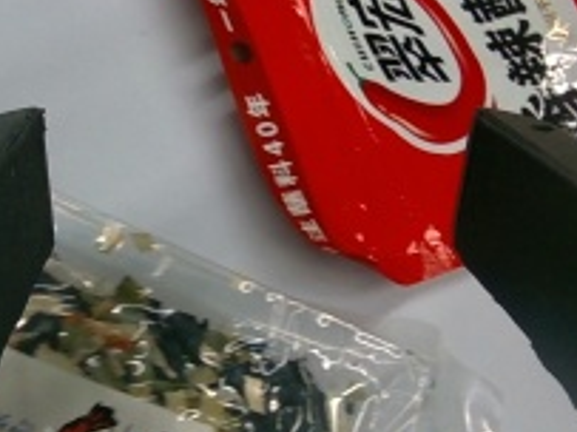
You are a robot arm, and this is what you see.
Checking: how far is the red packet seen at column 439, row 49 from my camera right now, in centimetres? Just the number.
22.2
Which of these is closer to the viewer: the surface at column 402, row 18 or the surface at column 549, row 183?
surface at column 549, row 183
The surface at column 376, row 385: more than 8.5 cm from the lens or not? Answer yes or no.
yes
